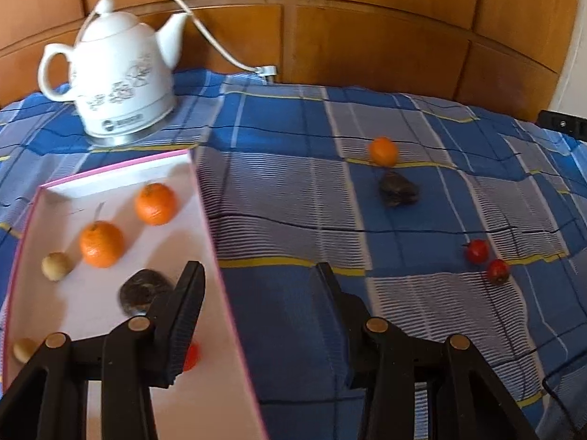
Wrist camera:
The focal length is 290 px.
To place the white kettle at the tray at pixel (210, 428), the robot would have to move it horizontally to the right in the image.
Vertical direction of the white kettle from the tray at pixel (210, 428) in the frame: up
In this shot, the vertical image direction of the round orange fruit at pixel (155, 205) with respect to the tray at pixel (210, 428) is up.
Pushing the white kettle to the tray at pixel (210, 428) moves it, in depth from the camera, closer
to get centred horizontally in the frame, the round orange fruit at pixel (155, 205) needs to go right.
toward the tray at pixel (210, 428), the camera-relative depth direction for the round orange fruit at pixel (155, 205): closer
